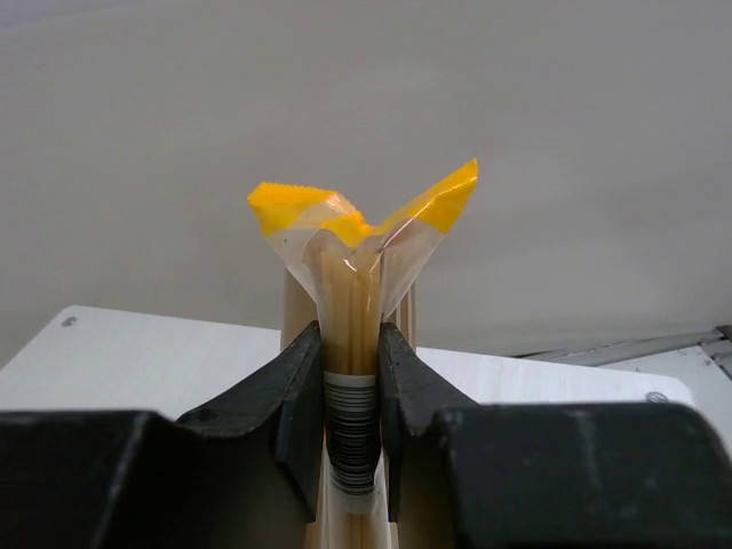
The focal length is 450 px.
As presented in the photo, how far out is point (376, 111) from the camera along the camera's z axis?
0.406 metres

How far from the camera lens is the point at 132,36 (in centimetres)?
34.9

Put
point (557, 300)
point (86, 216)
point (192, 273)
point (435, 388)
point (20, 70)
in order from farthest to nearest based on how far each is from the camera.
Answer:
1. point (557, 300)
2. point (192, 273)
3. point (86, 216)
4. point (20, 70)
5. point (435, 388)

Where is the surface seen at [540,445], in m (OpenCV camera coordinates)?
(0.012, 0.012, 0.032)

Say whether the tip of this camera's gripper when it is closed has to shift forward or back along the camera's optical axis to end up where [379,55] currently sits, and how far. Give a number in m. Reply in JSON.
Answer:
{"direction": "forward", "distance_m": 0.224}

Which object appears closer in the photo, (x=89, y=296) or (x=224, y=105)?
(x=224, y=105)

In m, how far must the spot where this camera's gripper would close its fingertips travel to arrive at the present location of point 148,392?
0.236

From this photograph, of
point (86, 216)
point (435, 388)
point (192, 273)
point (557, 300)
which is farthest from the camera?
point (557, 300)

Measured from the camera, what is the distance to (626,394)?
0.264 m

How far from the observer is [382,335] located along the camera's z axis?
0.124 m

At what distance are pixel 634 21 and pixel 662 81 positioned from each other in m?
0.071

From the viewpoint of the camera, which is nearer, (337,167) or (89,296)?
(337,167)

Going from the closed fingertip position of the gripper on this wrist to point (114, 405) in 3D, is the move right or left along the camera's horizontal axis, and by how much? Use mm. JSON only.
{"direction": "left", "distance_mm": 174}

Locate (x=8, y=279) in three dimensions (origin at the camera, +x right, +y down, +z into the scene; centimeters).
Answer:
(-40.7, -0.1, 50.0)

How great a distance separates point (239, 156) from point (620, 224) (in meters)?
0.437

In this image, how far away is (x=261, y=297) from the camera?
0.558 metres

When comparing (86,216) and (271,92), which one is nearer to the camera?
(271,92)

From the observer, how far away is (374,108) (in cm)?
40.4

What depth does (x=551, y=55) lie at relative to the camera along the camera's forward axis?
0.386 meters

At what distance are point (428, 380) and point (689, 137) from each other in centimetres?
51.0

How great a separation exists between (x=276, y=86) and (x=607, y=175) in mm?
354

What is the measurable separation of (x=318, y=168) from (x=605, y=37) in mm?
278

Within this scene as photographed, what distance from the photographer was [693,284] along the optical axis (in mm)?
613

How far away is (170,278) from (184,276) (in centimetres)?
1.7

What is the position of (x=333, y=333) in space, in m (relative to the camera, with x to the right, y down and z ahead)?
(-0.010, 0.014, 0.123)

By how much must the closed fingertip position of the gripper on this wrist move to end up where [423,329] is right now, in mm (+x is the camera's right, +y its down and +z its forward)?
(83, 53, 485)

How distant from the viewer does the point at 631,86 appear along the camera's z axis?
411mm
